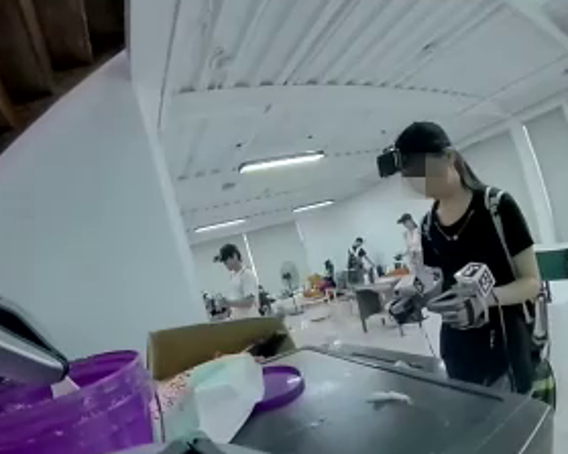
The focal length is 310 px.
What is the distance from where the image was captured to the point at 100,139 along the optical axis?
1.46m

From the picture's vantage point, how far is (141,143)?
158.3 centimetres

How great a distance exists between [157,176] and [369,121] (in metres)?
3.25

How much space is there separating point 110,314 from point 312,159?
323.6 cm

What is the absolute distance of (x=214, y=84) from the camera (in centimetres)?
247.9

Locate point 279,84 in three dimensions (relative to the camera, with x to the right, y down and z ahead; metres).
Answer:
(0.001, -1.303, 2.827)

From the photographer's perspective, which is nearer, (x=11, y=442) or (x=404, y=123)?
(x=11, y=442)

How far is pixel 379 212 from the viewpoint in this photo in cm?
466.8

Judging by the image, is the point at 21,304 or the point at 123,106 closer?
the point at 21,304

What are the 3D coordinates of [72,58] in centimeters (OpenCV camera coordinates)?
(-104.5, -96.8, 133.5)

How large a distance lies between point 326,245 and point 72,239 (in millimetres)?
3842

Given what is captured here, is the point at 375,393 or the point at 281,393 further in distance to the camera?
the point at 281,393

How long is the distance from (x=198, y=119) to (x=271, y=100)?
682 millimetres

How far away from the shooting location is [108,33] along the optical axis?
4.893 ft

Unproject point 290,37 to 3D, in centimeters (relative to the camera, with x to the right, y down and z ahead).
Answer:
(9.8, -140.2, 223.0)

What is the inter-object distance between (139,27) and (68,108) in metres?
0.57

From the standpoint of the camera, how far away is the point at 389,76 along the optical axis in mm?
3219

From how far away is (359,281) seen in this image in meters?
4.50

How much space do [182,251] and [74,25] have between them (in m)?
1.28

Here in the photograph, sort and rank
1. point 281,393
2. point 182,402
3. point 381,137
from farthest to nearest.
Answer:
point 381,137, point 281,393, point 182,402

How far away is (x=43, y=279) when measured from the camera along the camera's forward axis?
3.755 ft

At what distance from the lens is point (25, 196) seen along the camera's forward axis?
1.18 metres

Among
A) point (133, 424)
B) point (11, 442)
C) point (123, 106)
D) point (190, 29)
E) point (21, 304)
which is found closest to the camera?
point (11, 442)
